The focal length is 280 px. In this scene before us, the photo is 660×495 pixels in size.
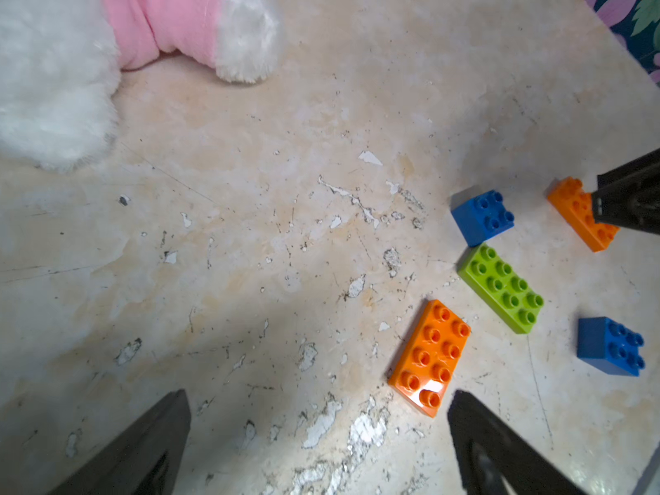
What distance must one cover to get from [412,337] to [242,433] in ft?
0.39

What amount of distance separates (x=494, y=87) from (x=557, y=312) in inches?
8.93

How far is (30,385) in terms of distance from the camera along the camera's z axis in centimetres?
13.5

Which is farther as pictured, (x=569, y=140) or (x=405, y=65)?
(x=569, y=140)

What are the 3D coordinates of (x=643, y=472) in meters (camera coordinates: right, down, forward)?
(0.234, 0.158, 0.212)

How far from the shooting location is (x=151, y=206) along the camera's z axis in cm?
17.6

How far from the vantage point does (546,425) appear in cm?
20.2

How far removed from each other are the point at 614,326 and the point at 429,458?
0.18m

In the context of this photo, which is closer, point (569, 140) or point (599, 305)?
point (599, 305)

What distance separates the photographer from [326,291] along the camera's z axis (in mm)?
189

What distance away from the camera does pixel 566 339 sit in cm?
23.1

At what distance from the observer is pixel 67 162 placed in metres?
0.16

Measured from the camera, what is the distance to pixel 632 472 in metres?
0.21

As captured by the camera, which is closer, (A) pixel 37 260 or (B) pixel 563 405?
(A) pixel 37 260

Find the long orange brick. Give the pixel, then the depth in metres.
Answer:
(429,357), 0.179 metres

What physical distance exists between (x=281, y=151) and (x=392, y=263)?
0.12m

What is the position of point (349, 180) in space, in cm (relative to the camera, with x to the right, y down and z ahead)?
(1.5, -5.0, 22.1)

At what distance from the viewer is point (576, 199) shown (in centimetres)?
27.1
